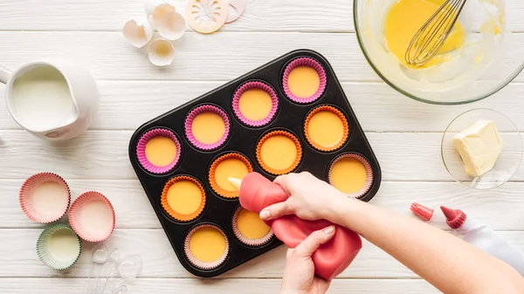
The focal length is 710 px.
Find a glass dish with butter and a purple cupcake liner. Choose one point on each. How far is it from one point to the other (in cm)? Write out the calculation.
Glass dish with butter: pixel (482, 148), depth: about 108.1 cm
Purple cupcake liner: pixel (305, 64), depth: about 108.3 cm
Gap in the image plane: about 29.7 cm
Depth gap = 108.3 - 108.1 = 0.2 cm
Total distance = sqrt(gap in the image plane^2 + depth gap^2) = sqrt(29.7^2 + 0.2^2) = 29.7 cm
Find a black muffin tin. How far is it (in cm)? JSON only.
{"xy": [246, 147], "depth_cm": 107.5}
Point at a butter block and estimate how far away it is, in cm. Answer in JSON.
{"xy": [479, 147], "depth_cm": 108.0}
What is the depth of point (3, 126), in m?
1.10
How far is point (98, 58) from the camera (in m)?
1.09
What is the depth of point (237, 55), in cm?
109.5
